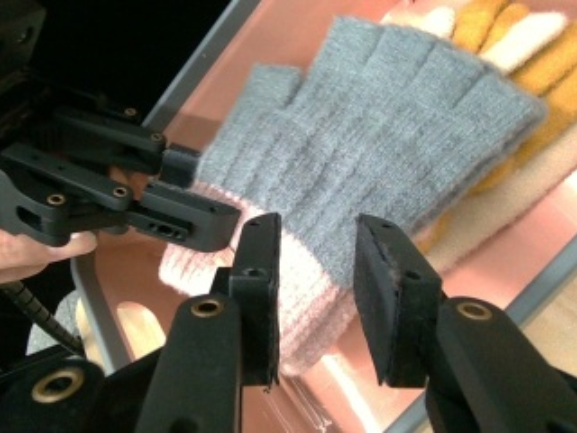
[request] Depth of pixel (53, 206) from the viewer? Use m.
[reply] ~0.132 meters.
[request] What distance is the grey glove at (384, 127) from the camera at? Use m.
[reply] ~0.161 meters.
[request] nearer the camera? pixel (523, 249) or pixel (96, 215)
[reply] Pixel (96, 215).
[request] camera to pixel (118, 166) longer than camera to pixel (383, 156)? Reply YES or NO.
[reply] YES.
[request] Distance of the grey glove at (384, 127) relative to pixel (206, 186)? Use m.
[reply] ~0.081 meters.
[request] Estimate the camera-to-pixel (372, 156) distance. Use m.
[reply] ~0.156 meters.
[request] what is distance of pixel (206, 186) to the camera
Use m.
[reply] ~0.177 meters.
